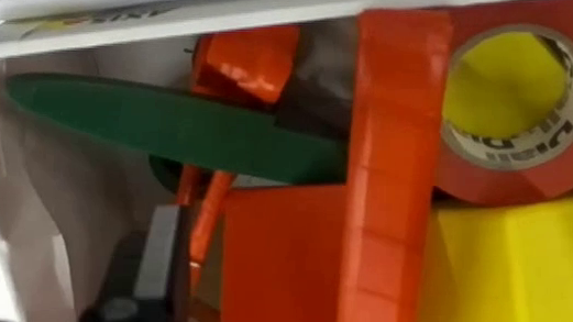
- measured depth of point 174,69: 28.2 centimeters
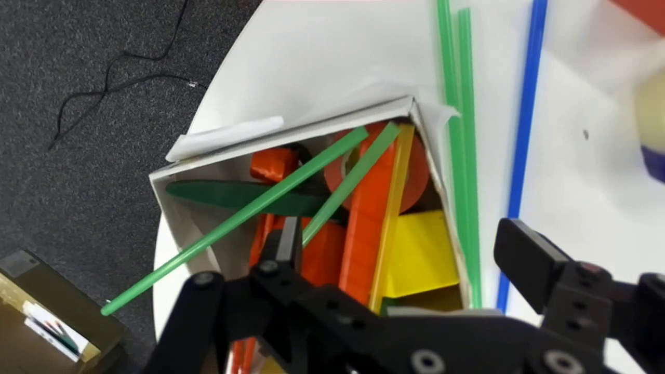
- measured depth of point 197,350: 7.9 centimeters
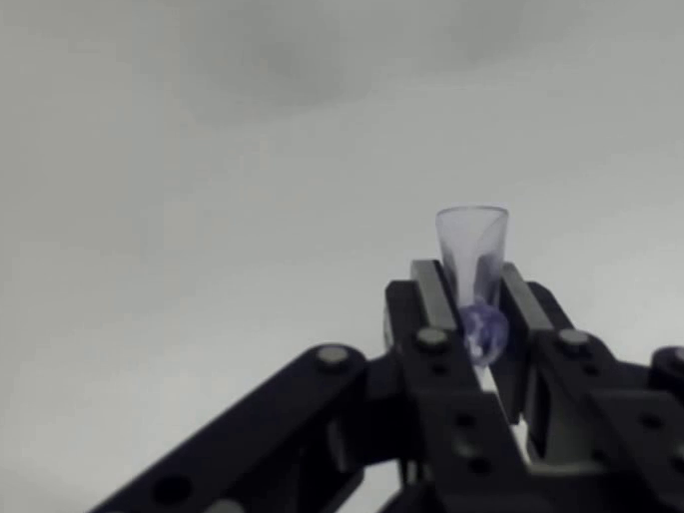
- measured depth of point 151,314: 23.9 centimeters
